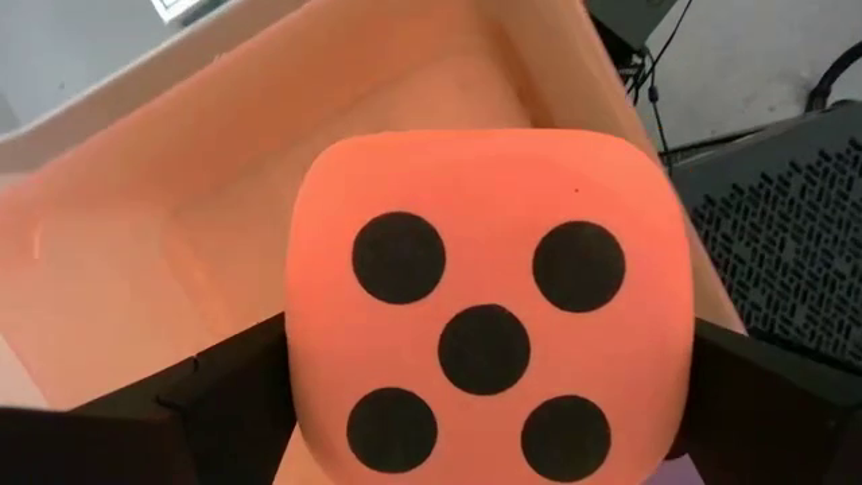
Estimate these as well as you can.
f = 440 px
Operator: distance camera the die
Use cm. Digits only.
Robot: 7.7
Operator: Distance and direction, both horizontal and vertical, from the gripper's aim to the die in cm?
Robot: right 0.0, up 1.8
